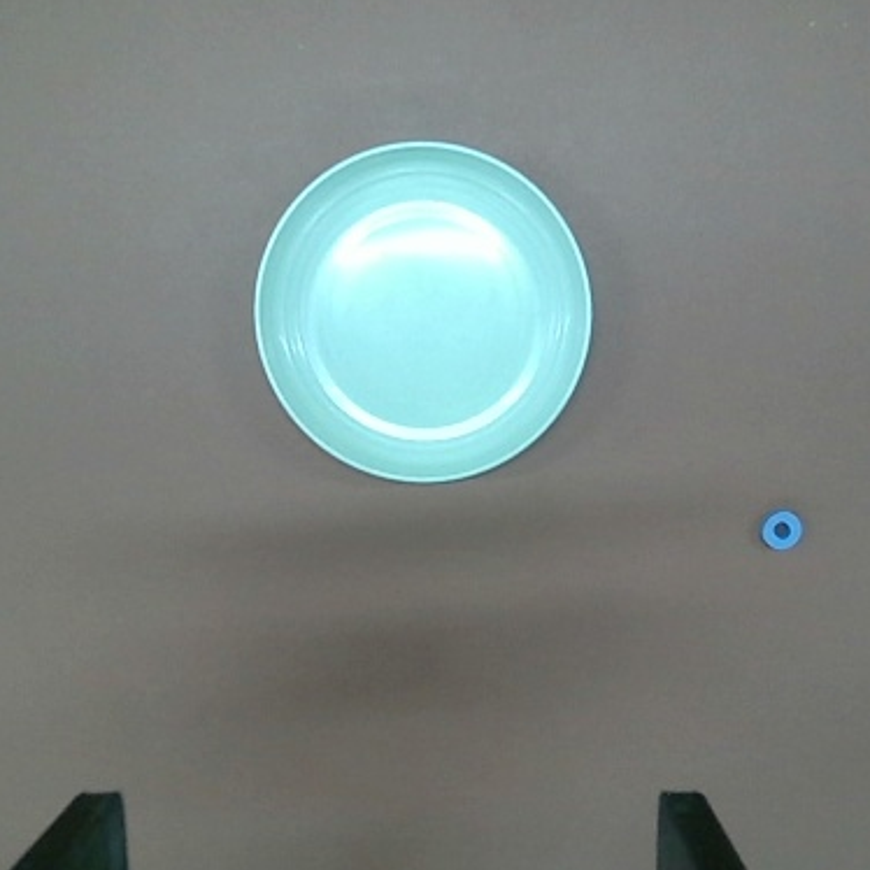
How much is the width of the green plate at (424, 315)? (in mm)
197 millimeters
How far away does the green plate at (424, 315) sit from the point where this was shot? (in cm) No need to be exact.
54 centimeters
